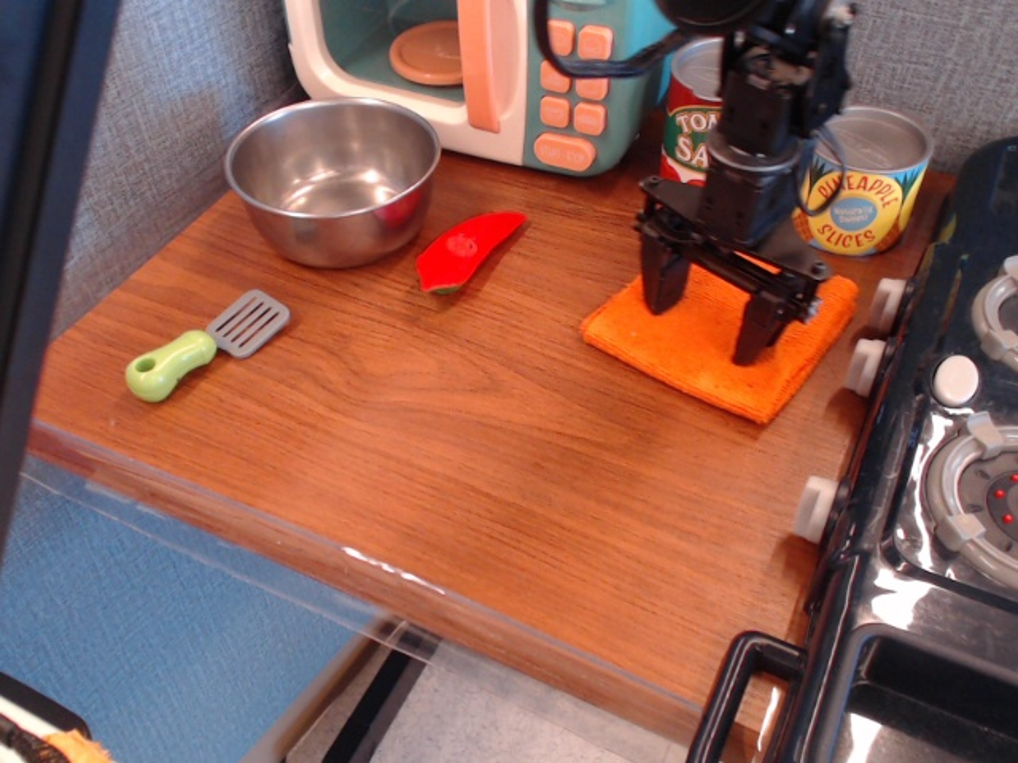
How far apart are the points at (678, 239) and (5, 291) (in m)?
0.372
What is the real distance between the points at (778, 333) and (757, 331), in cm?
2.9
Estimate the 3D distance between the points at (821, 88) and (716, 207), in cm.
7.4
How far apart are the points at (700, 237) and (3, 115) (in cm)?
37.7
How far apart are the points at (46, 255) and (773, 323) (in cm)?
35.9
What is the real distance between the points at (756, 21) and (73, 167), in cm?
22.7
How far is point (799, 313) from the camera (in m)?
0.448
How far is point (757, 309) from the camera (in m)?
0.452
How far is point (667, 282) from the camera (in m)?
0.507
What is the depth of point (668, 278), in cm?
50.6
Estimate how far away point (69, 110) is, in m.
0.144
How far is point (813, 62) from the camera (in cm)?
36.8
